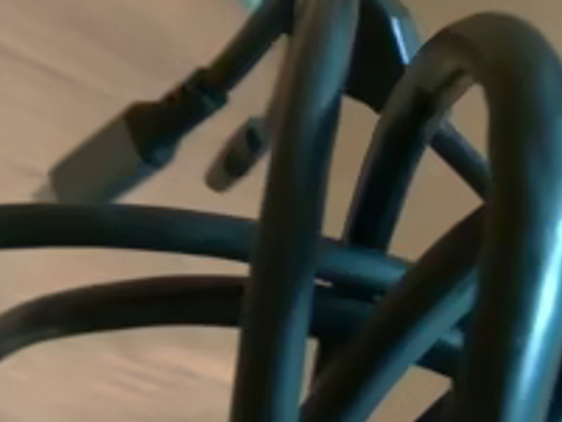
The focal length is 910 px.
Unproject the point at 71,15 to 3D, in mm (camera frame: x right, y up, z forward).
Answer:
(-161, 148, 718)

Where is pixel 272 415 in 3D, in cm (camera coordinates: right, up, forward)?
(-0.1, -1.8, 7.8)

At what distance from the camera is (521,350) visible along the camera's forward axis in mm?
63

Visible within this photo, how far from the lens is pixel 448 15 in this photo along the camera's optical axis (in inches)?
34.67

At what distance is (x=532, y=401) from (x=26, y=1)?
66.7 cm

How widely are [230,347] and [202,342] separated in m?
0.04

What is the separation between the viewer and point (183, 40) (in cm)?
84.5

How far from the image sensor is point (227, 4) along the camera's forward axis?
93.7 centimetres

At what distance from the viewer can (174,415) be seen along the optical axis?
0.70 metres

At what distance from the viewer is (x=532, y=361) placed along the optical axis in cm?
6.3

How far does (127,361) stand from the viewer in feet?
2.19

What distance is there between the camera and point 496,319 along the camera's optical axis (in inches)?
2.52

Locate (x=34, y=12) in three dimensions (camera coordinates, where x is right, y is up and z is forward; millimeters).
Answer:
(-179, 142, 680)

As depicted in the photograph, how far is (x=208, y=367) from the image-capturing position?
0.75 meters
